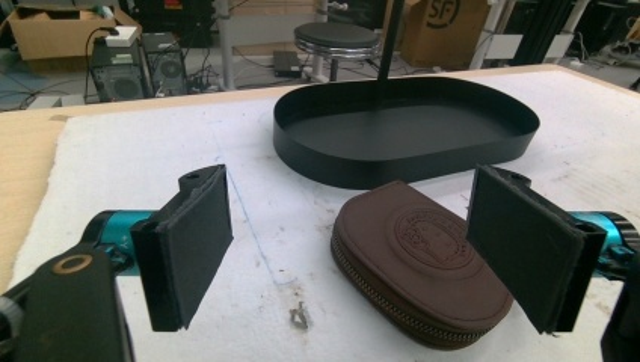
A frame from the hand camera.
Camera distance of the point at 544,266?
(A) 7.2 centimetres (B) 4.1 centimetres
A
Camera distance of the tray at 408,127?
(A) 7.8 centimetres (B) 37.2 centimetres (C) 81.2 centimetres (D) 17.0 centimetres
B
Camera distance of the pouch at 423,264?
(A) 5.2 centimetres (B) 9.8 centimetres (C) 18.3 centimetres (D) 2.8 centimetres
C
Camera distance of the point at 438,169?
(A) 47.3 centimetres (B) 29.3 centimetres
B
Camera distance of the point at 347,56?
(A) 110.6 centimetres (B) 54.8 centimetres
A
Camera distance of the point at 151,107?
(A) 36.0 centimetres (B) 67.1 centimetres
A
